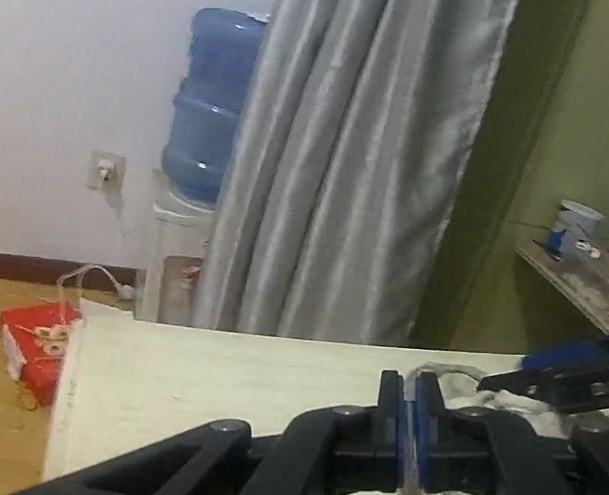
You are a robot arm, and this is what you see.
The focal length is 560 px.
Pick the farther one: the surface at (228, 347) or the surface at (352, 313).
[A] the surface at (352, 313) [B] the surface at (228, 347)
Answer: [A]
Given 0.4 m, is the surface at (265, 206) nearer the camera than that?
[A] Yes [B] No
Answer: [B]
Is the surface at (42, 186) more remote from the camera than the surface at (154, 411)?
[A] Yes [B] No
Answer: [A]
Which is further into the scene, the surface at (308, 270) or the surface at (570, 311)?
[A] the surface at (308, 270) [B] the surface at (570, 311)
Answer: [B]
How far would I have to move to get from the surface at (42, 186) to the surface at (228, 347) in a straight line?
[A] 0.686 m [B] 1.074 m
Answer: [B]
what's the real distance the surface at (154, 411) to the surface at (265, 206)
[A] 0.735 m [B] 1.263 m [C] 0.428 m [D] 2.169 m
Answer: [A]
